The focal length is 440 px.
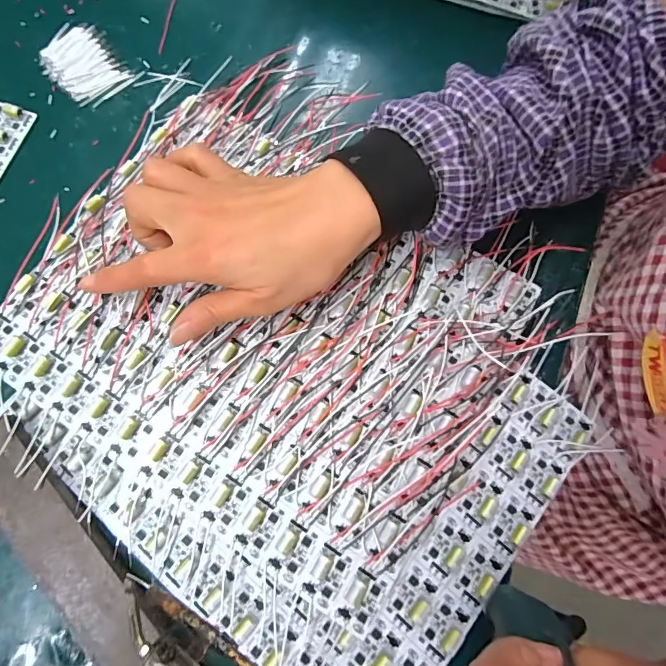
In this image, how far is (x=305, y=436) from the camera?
0.866ft

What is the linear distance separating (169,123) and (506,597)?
36.7 cm

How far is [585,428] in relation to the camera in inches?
12.07

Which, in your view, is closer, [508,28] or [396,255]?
[396,255]

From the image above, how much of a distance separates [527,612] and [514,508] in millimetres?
57

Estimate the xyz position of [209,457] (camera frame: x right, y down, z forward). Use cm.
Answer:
(-7.6, 7.3, 25.3)

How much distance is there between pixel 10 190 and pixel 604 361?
0.438 meters

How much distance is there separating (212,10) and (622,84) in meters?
0.311

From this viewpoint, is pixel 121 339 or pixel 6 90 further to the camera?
pixel 6 90

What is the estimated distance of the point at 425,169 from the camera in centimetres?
23.9

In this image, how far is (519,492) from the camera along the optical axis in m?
0.289

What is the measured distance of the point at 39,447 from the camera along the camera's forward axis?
0.776 ft

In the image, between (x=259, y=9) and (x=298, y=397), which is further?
(x=259, y=9)

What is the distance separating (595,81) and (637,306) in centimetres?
12.9

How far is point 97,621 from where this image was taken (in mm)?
217

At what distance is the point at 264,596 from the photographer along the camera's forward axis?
24.8cm

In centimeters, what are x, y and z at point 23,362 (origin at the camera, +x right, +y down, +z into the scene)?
(-19.3, 1.8, 24.8)

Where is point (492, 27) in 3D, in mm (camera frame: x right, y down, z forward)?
(128, -258, 388)

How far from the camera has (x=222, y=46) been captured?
0.351 m

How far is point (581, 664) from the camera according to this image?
224 mm

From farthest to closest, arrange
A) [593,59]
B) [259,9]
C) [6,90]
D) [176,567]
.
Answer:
[259,9]
[6,90]
[593,59]
[176,567]

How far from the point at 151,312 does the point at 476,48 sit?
13.37 inches

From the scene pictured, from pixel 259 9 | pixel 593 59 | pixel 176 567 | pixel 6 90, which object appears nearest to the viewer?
pixel 176 567
